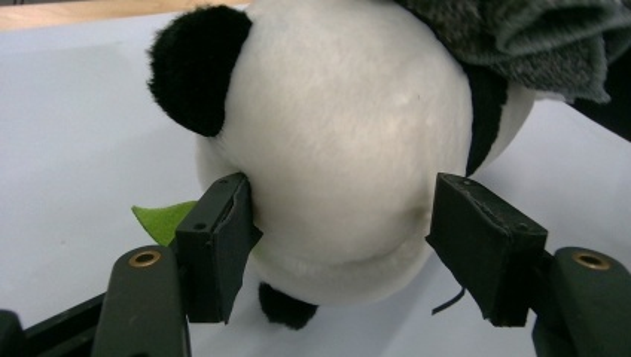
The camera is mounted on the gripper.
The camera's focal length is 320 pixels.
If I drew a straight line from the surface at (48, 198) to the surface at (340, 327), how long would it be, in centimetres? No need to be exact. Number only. 17
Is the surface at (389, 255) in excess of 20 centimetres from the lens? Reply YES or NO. NO
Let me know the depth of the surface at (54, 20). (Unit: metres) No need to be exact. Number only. 0.29
